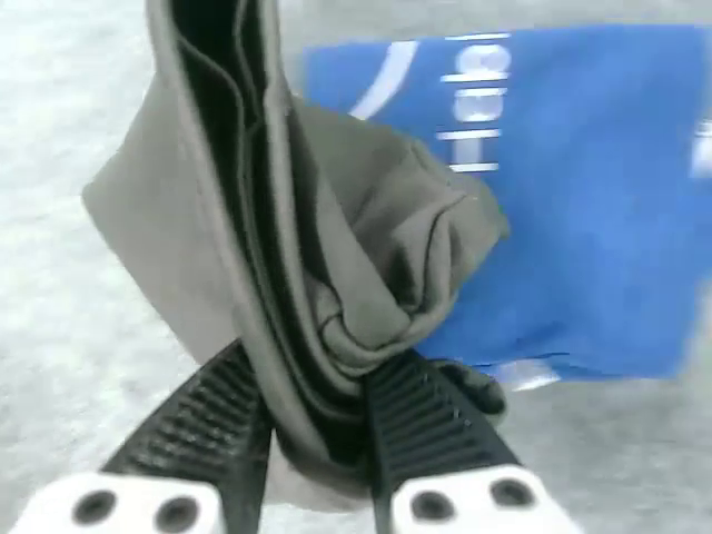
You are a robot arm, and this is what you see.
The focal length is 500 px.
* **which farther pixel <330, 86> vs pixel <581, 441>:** Pixel <581, 441>.
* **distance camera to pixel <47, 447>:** 248 mm.
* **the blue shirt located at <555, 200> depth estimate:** 200 mm.
